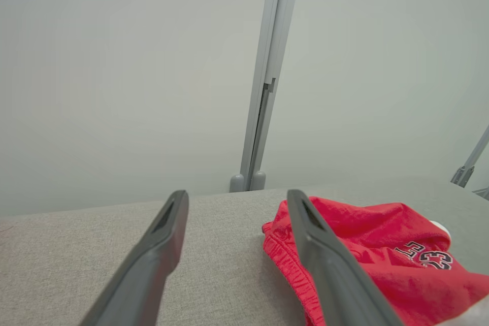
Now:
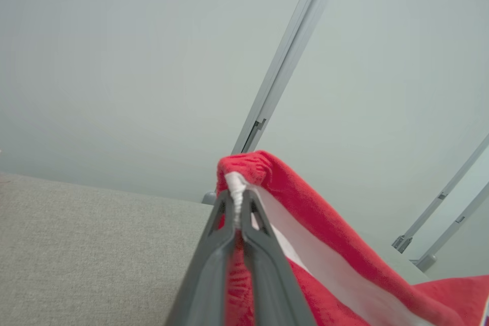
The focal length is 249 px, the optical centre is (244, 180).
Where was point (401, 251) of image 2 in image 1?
[463, 184]
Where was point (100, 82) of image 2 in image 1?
[84, 91]
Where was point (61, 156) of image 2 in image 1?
[75, 178]
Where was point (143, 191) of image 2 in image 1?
[167, 191]
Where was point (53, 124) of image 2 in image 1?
[55, 149]
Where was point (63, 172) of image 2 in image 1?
[83, 194]
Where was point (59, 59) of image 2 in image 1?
[35, 79]
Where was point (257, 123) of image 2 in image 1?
[266, 85]
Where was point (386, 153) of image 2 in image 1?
[426, 78]
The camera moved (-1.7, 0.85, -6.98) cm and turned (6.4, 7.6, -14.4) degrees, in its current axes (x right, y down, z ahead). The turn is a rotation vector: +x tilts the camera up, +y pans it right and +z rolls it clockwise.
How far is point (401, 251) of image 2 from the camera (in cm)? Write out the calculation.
In image 1: (463, 184)
Lens distortion: too large to triangulate
Depth ≈ 123.1 cm
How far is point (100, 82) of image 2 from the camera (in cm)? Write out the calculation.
In image 1: (84, 91)
Lens distortion: small
Corrected for the turn = (84, 91) rotated by (-6.4, -7.6, 14.4) degrees = (68, 72)
Parallax in x = 68 - 100 = -32 px
Pixels from centre = 68 - 244 = -176 px
Depth = (focal length · move right - pixels from centre · move ahead) / parallax = (249 · (-1.7) - (-176) · (-6.98)) / (-32) = (-423.3 - 1228.48) / (-32) = -1651.78 / (-32) = 51.6 cm
